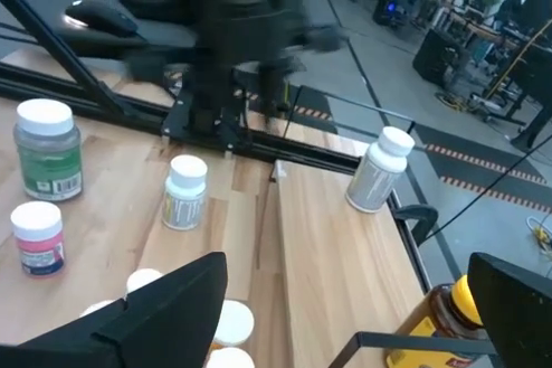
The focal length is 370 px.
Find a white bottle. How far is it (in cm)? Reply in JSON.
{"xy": [383, 162], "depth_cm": 54.1}
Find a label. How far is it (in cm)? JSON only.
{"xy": [50, 169], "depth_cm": 42.0}
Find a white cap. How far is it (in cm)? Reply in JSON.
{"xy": [44, 113], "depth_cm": 39.7}
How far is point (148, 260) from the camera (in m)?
0.442
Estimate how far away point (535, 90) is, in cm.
387.2
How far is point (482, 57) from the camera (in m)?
4.477
